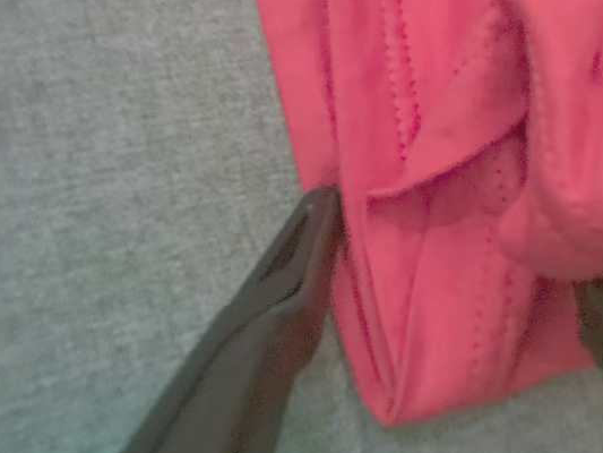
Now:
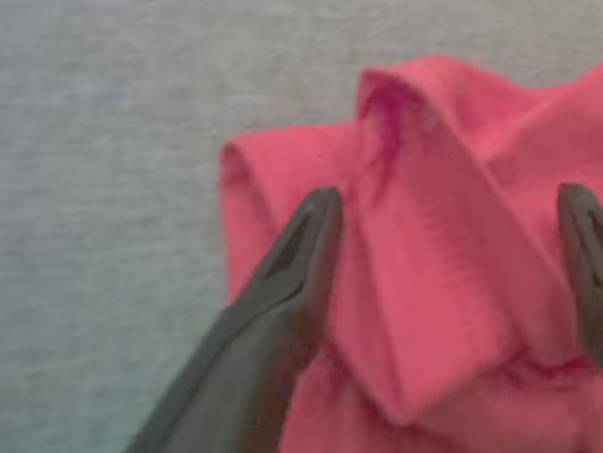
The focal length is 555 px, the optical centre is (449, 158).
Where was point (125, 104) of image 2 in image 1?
[189, 335]
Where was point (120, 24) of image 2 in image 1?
[147, 213]
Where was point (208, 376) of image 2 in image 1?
on the gripper
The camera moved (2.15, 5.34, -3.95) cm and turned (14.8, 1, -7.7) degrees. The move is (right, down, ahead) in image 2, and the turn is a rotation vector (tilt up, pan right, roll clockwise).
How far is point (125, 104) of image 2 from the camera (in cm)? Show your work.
Match in image 1: (189, 335)
Lens distortion: small
With the camera's turn undone = (189, 335) rotated by (-14.8, -1, 7.7) degrees = (110, 469)
Shift in y = 469 - 104 = 365 px
Pixels from centre = 469 - 158 = 311 px
Depth = (focal length × move down - pixels from centre × move ahead) / shift = (555 × 5.34 - 311 × (-3.95)) / 365 = (2963.7 - (-1228.45)) / 365 = 4192.15 / 365 = 11.5 cm
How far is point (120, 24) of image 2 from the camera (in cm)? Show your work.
Match in image 1: (147, 213)
Lens distortion: small
With the camera's turn undone = (147, 213) rotated by (-14.8, -1, 7.7) degrees = (103, 320)
Shift in y = 320 - 24 = 296 px
Pixels from centre = 320 - 158 = 162 px
Depth = (focal length × move down - pixels from centre × move ahead) / shift = (555 × 5.34 - 162 × (-3.95)) / 296 = (2963.7 - (-639.9)) / 296 = 3603.6 / 296 = 12.2 cm
